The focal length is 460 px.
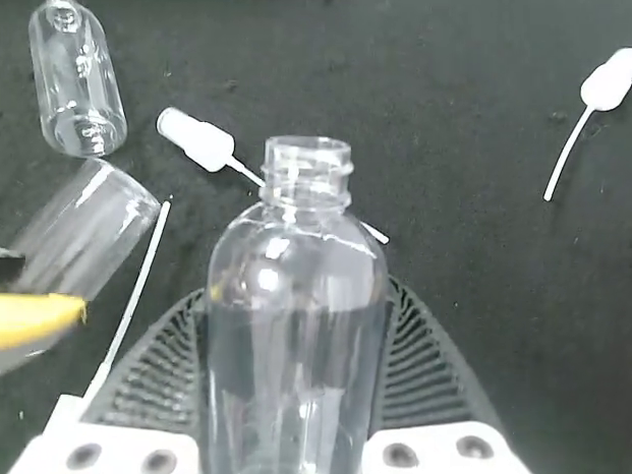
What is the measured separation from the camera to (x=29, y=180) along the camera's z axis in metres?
0.255

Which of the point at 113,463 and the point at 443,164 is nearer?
the point at 113,463

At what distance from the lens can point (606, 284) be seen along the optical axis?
22.8 cm

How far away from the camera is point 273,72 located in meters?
0.283

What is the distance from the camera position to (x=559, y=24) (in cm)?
29.6

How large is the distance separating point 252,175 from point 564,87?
0.629 feet

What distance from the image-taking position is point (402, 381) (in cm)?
9.4

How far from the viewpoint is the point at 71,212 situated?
8.55 inches

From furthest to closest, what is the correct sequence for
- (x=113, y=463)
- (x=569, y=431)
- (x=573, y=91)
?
(x=573, y=91)
(x=569, y=431)
(x=113, y=463)

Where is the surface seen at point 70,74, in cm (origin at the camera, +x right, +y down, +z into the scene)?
(-13.8, -9.1, 25.9)

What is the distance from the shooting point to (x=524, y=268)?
0.232 m

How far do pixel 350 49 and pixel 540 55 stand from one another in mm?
117

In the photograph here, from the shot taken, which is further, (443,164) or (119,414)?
(443,164)

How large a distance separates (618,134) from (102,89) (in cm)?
29.5

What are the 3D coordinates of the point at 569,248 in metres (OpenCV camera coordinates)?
(0.128, 0.006, 0.236)

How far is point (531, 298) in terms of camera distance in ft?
0.741

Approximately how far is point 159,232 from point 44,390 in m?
0.089

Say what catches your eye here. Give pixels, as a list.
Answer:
- clear open-necked bottle [295,328]
